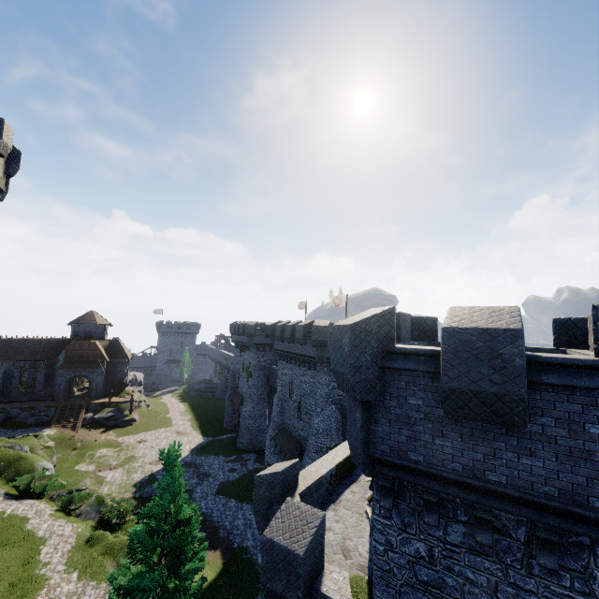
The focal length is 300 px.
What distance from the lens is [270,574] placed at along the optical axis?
8.06 meters

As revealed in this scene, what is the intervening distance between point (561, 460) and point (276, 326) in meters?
28.0

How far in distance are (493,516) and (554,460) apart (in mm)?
1843

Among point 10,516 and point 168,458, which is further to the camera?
point 10,516

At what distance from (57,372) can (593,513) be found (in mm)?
58766

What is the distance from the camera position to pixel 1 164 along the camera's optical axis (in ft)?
60.3

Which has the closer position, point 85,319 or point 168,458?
point 168,458

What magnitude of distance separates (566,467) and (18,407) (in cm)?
5783

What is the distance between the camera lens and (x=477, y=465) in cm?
598

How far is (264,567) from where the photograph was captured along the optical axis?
820 centimetres

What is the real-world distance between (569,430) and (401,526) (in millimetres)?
4263

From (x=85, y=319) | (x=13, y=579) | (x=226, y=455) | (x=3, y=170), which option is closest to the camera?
(x=13, y=579)

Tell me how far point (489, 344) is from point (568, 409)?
5.47 ft

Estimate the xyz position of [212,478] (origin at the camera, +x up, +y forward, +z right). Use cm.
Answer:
(-1958, 3272, -946)

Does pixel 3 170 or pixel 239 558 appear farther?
pixel 239 558

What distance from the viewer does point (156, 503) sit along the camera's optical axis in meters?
11.9

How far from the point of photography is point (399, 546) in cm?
709

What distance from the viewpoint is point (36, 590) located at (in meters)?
15.9

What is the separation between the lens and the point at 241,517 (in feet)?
86.6

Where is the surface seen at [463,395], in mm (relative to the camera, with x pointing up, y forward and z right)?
(-1869, 5836, 3201)

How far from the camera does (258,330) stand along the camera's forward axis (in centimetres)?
4322

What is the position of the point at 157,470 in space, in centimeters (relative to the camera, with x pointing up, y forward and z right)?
(-1903, 3338, -1580)

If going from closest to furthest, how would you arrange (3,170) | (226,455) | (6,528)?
(3,170), (6,528), (226,455)
